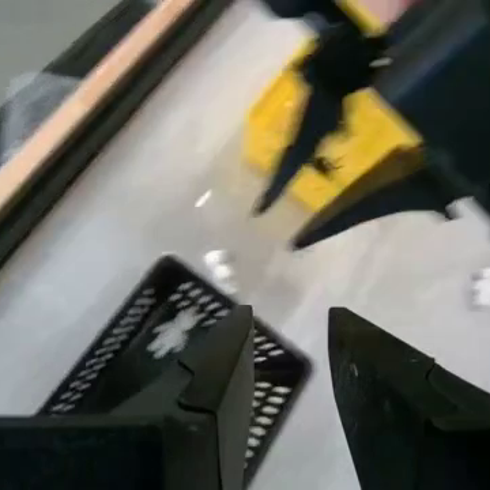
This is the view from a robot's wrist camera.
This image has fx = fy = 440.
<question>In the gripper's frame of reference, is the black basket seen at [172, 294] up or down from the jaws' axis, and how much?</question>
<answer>down: 6.5 centimeters</answer>
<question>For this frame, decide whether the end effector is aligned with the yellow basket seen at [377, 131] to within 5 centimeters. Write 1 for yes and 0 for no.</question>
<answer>0</answer>
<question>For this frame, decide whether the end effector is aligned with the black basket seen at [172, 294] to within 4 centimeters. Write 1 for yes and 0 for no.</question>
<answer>0</answer>
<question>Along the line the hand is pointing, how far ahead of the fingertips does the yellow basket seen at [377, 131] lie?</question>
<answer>approximately 30.0 centimeters</answer>
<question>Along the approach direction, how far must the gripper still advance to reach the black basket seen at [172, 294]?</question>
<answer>approximately 15.1 centimeters</answer>
